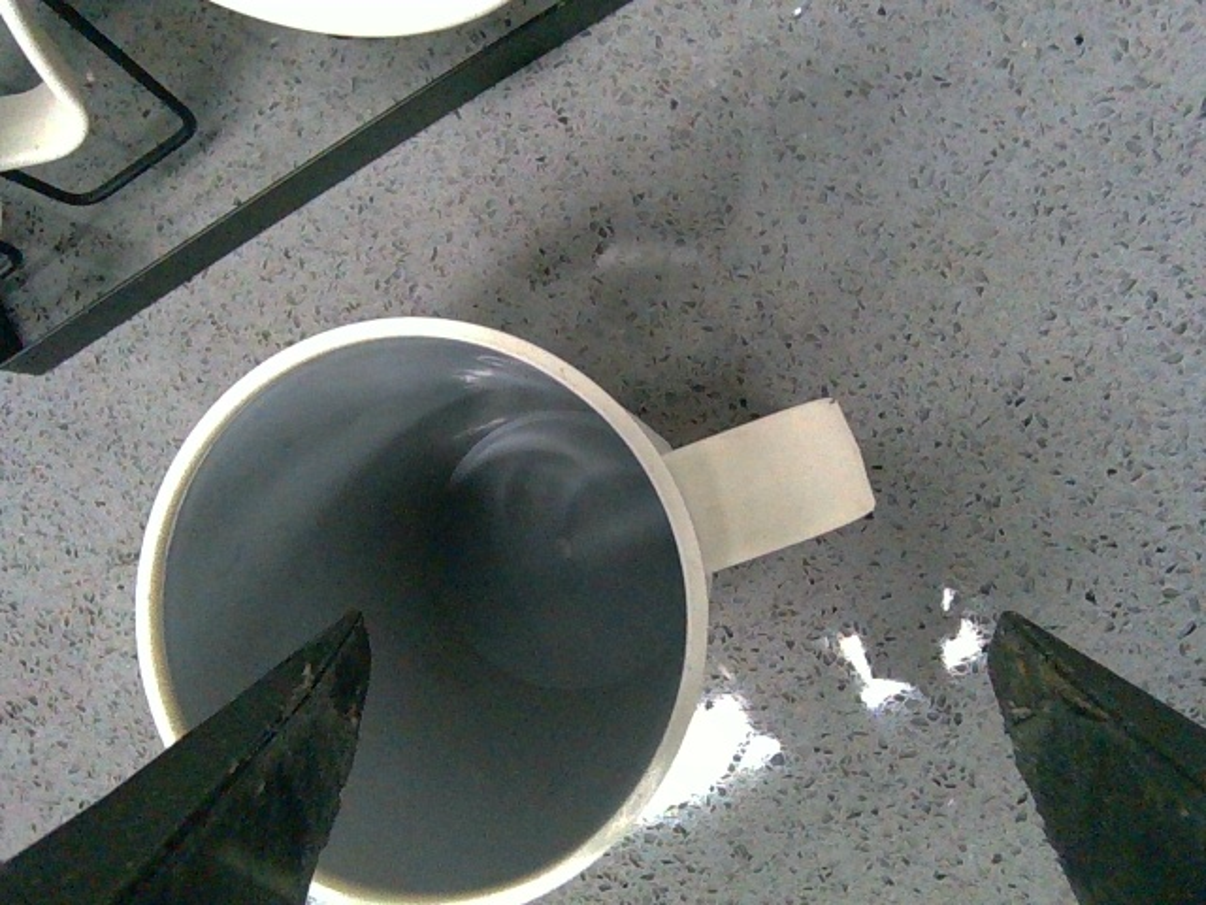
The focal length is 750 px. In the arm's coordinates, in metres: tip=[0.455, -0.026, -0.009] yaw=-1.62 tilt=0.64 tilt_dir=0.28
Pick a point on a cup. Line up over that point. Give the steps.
Cup: pixel (568, 660)
Where the gripper would land: (663, 629)
Error right in the picture ≈ -0.039 m
Error up in the picture ≈ -0.023 m
Picture right, in the arm's axes = (cos(yaw), sin(yaw)) = (cos(-1.62), sin(-1.62)) = (-0.049, -0.999)
Picture up, in the arm's axes = (-sin(yaw), cos(yaw)) = (0.999, -0.049)
Move = error right × picture right + error up × picture up = -0.039 × (-0.049, -0.999) + (-0.023) × (0.999, -0.049) = (-0.021, 0.040) m
Goal = tip + move = (0.455, -0.026) + (-0.021, 0.040) = (0.434, 0.014) m
Distance to move = √((-0.021)² + 0.040²) = 0.045 m
Lined up already (within 0.02 m)? 0.045 ≥ 0.02, so no
